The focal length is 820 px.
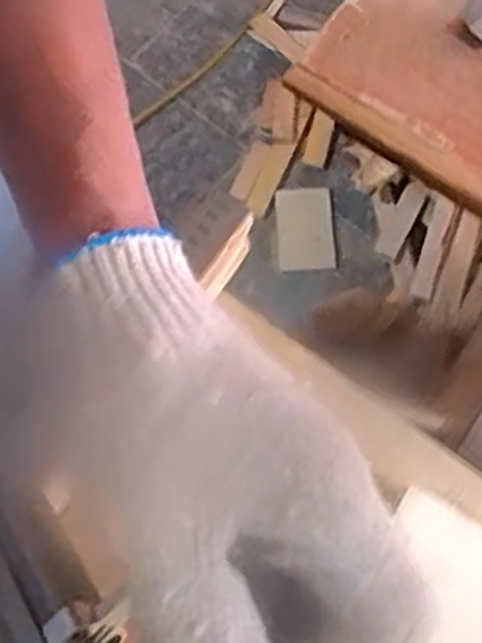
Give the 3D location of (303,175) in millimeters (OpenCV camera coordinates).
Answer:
(112, -263, 1432)

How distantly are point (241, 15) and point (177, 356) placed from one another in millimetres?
1440

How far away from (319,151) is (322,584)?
1257mm

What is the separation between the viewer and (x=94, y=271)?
0.252 m

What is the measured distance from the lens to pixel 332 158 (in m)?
1.416

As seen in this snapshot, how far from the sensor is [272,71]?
1494mm

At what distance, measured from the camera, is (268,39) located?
1491 millimetres

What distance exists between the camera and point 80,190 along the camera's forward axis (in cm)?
27.5

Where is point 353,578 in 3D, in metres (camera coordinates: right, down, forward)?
(0.029, 0.064, 0.224)

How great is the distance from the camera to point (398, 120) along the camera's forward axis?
57.2 centimetres

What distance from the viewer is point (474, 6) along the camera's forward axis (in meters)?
0.589

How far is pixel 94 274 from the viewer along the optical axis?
25.2cm

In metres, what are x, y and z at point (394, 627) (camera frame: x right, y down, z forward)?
(0.040, 0.077, 0.226)

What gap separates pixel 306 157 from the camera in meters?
1.433

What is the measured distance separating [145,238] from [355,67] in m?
0.386
